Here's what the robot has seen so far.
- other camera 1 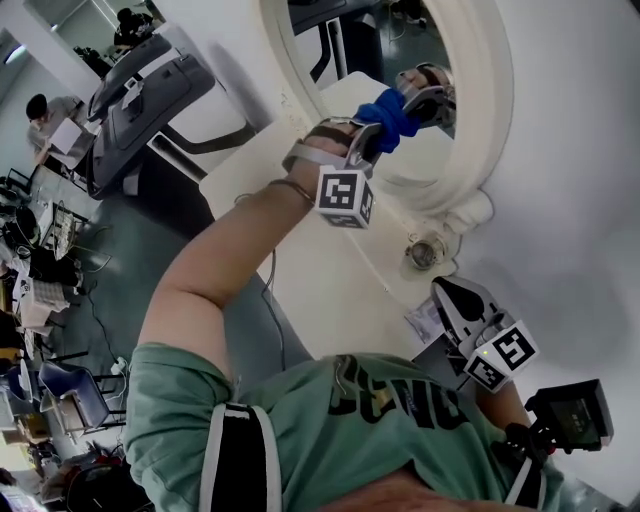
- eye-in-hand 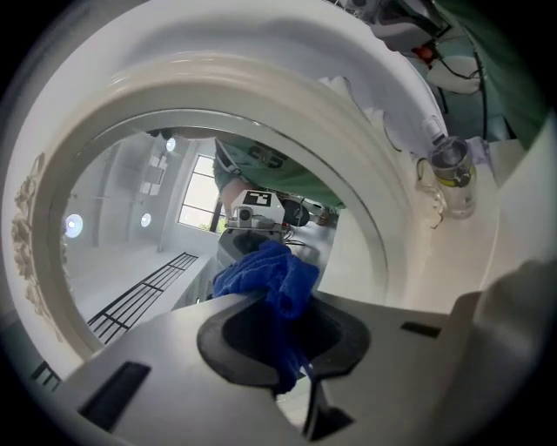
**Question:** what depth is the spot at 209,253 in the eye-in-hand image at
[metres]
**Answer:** Approx. 4.53 meters

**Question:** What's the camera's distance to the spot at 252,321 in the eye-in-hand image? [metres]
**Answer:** Approx. 0.07 meters

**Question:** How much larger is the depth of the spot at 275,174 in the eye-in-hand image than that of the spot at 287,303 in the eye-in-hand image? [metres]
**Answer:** Approx. 0.40 meters

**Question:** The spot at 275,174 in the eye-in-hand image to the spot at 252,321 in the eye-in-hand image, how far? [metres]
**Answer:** Approx. 0.48 meters

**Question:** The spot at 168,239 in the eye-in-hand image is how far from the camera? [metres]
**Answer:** Approx. 4.07 meters

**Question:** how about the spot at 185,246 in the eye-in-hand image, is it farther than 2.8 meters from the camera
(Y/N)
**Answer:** Y

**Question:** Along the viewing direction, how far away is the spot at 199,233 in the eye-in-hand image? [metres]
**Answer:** Approx. 4.46 meters

